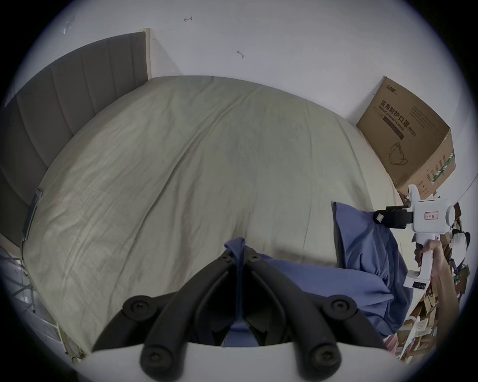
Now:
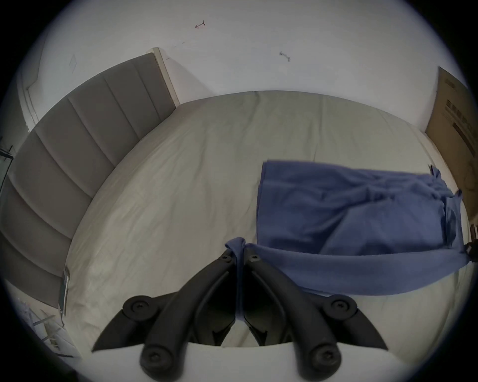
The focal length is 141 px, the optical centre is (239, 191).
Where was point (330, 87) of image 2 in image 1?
[270, 80]
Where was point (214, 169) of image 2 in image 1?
[174, 109]
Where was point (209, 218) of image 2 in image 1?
[168, 124]
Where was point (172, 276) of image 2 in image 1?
[143, 146]
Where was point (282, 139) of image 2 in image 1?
[217, 100]
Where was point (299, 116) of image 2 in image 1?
[233, 92]
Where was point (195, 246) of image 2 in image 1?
[159, 133]
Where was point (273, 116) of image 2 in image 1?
[217, 91]
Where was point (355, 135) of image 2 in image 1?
[268, 105]
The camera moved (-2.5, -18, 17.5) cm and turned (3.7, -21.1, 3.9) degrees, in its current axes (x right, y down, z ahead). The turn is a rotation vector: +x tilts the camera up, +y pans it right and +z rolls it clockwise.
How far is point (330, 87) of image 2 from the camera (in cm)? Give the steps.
In image 1: (270, 80)
Lens distortion: too large to triangulate
Estimated depth ≈ 41.7 cm
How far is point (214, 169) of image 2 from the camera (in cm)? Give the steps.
In image 1: (174, 109)
Lens distortion: too large to triangulate
Estimated depth ≈ 24.7 cm
